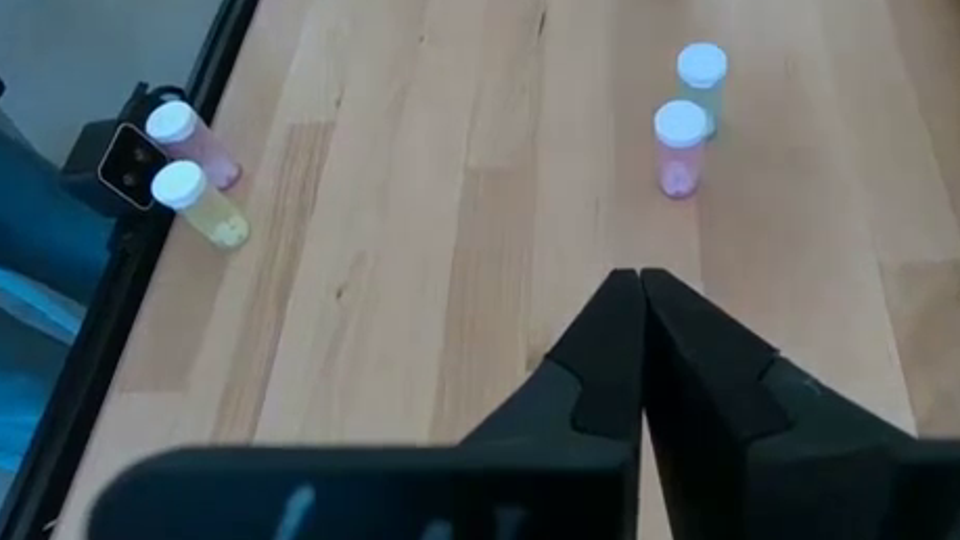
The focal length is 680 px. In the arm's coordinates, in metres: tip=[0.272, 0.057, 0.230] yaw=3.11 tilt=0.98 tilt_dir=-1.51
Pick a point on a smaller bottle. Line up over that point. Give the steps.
Smaller bottle: at (187, 191)
Going straight down, the gripper lands at: (674, 522)
Offset right in the image ≈ -0.251 m
Offset up in the image ≈ 0.156 m
Image right, in the arm's axes = (cos(yaw), sin(yaw)) = (cos(3.11), sin(3.11)) = (-1.000, 0.032)
Image up, in the arm's axes = (-sin(yaw), cos(yaw)) = (-0.032, -1.000)
Move = offset right × image right + offset up × image up = -0.251 × (-1.000, 0.032) + 0.156 × (-0.032, -1.000) = (0.246, -0.164) m
Target = tip + move = (0.272, 0.057) + (0.246, -0.164) = (0.518, -0.107) m
Distance to move = √(0.246² + (-0.164)²) = 0.296 m
Already lined up (within 0.02 m)? 0.296 ≥ 0.02, so no
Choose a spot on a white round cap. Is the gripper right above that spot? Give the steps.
White round cap: at (678, 118)
Going straight down, the gripper lands at: (674, 522)
Offset right in the image ≈ 0.016 m
Offset up in the image ≈ 0.182 m
Image right, in the arm's axes = (cos(yaw), sin(yaw)) = (cos(3.11), sin(3.11)) = (-1.000, 0.032)
Image up, in the arm's axes = (-sin(yaw), cos(yaw)) = (-0.032, -1.000)
Move = offset right × image right + offset up × image up = 0.016 × (-1.000, 0.032) + 0.182 × (-0.032, -1.000) = (-0.022, -0.181) m
Target = tip + move = (0.272, 0.057) + (-0.022, -0.181) = (0.250, -0.124) m
Distance to move = √((-0.022)² + (-0.181)²) = 0.182 m
Lined up (within 0.02 m)? 0.182 ≥ 0.02, so no
